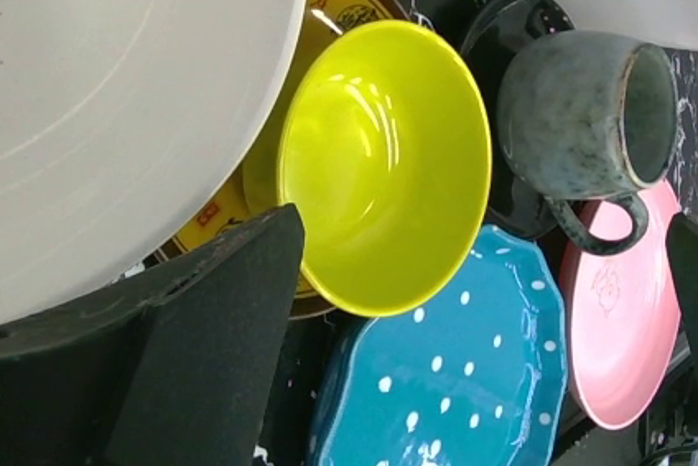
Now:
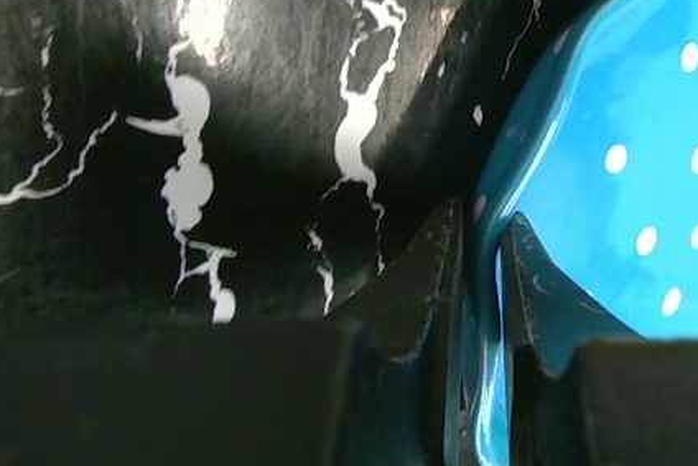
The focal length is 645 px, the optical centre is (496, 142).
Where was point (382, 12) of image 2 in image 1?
hidden
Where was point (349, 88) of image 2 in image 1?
hidden
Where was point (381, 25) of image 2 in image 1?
hidden
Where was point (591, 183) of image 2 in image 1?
[381, 406]
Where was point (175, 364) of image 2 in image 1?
on the gripper
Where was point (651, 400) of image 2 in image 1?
on the gripper
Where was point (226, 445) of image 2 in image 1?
on the gripper
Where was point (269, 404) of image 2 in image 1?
on the gripper
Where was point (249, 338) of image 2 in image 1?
on the gripper
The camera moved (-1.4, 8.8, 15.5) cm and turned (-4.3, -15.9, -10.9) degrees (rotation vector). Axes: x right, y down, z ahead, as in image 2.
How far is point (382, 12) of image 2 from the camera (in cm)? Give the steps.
Same point in image 1: hidden, so can't triangulate
Depth by eye ≈ 13.2 cm
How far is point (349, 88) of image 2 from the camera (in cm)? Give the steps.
Same point in image 1: hidden, so can't triangulate
Depth by eye ≈ 13.2 cm
